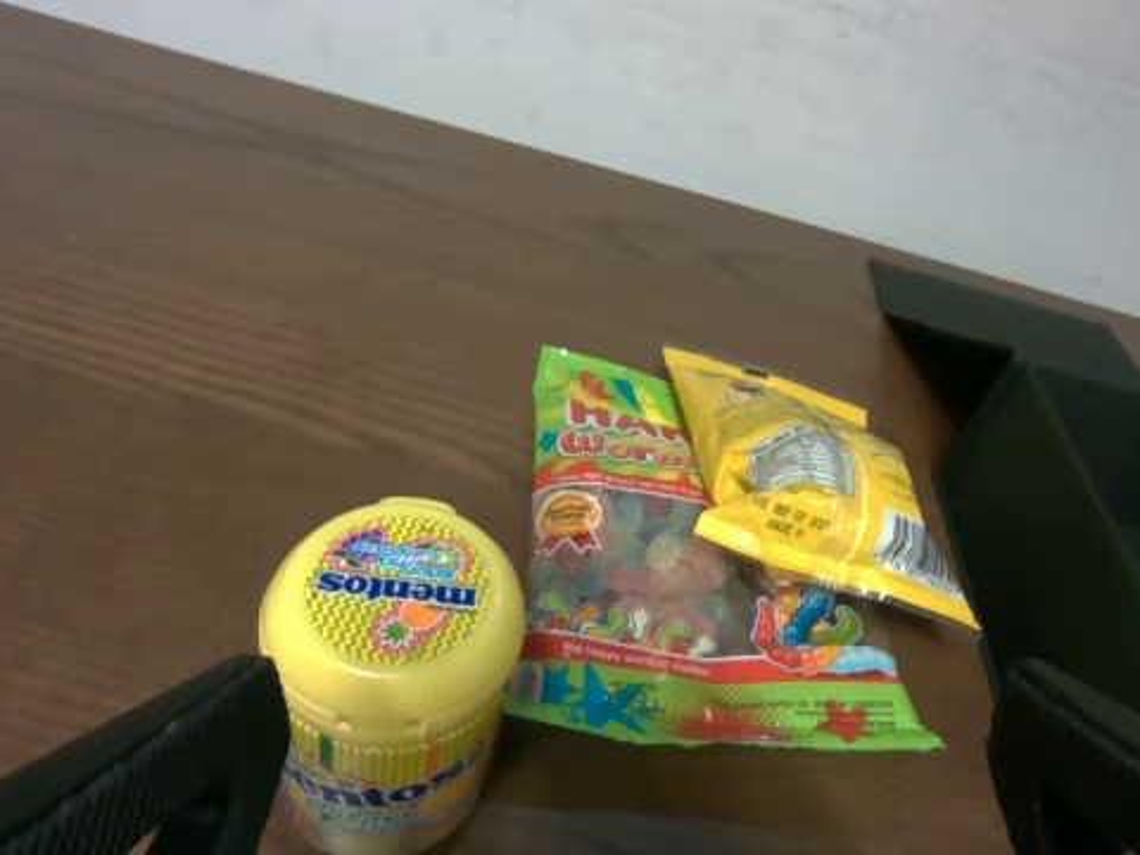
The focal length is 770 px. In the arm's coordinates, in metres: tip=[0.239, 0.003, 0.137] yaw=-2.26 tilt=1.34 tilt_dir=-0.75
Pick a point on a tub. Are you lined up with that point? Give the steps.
Tub: at (393, 654)
Spot straight below the gripper: below the picture
Offset right in the picture ≈ -0.036 m
Offset up in the picture ≈ 0.040 m
Picture right, in the arm's axes = (cos(yaw), sin(yaw)) = (cos(-2.26), sin(-2.26)) = (-0.636, -0.772)
Picture up, in the arm's axes = (-sin(yaw), cos(yaw)) = (0.772, -0.636)
Move = offset right × picture right + offset up × picture up = -0.036 × (-0.636, -0.772) + 0.040 × (0.772, -0.636) = (0.054, 0.002) m
New position = tip + move = (0.239, 0.003) + (0.054, 0.002) = (0.293, 0.005) m
Distance to move = √(0.054² + 0.002²) = 0.054 m
Lined up (within 0.02 m)? 0.054 ≥ 0.02, so no
